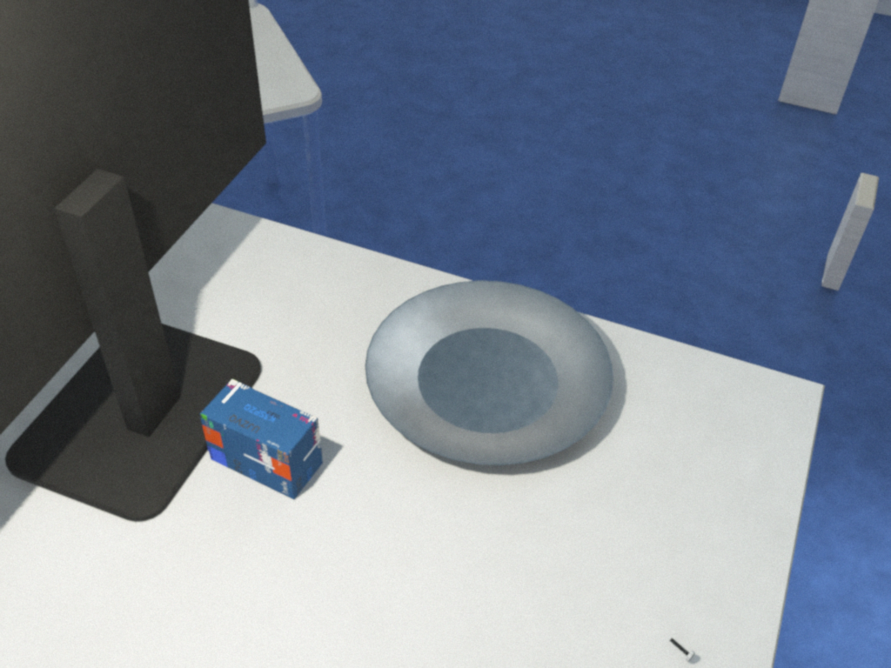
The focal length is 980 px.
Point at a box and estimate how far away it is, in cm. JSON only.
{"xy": [263, 438], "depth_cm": 86.1}
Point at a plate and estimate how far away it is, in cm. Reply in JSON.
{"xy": [489, 372], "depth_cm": 101.1}
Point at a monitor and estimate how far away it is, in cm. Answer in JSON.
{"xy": [82, 243], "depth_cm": 76.1}
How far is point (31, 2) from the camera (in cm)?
66.4
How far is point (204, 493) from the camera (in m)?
0.90
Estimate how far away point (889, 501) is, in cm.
178.6
